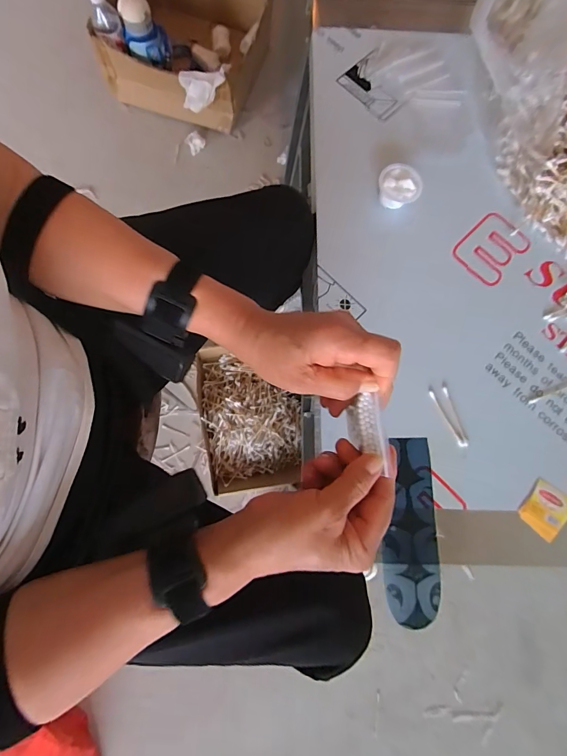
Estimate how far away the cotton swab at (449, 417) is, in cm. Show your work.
Opposite edges: (436, 386), (461, 448)
True size ≈ 7.8 cm
Size in pixels = √((461 - 436)² + (448 - 386)²) = 67 px
Focal length ≈ 370 px
Distance = focal length · true size / size in pixels = 370 · 7.8 / 67 = 43.1 cm
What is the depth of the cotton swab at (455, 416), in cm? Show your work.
Opposite edges: (442, 387), (465, 447)
True size ≈ 7.6 cm
Size in pixels = √((465 - 442)² + (447 - 387)²) = 64 px
Distance = focal length · true size / size in pixels = 370 · 7.6 / 64 = 43.9 cm
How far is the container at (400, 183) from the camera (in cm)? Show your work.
Opposite edges: (398, 163), (398, 209)
True size ≈ 6.0 cm
Size in pixels = 209 - 163 = 46 px
Distance = focal length · true size / size in pixels = 370 · 6.0 / 46 = 48.3 cm
